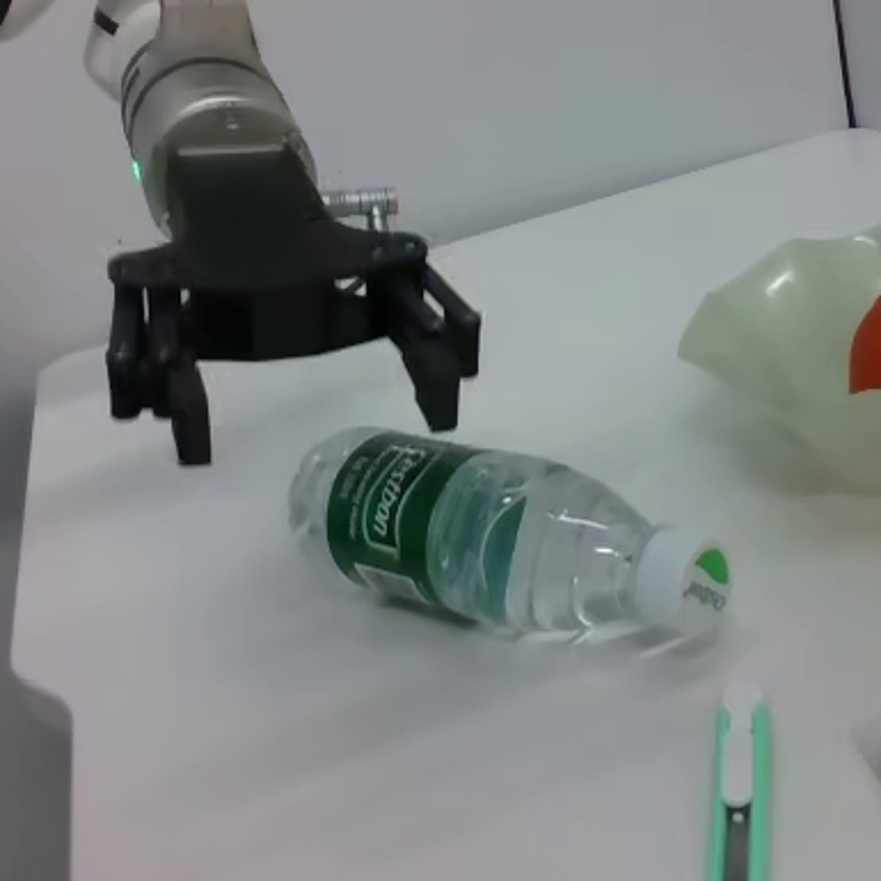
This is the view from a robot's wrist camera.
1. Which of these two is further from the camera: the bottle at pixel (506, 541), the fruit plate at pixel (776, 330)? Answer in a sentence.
Between the bottle at pixel (506, 541) and the fruit plate at pixel (776, 330), the more distant from the lens is the fruit plate.
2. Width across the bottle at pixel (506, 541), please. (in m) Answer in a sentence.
The bottle at pixel (506, 541) has a width of 0.059 metres.
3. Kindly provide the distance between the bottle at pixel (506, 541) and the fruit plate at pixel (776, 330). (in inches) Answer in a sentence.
The estimated distance from the fruit plate at pixel (776, 330) to the bottle at pixel (506, 541) is 7.9 inches.
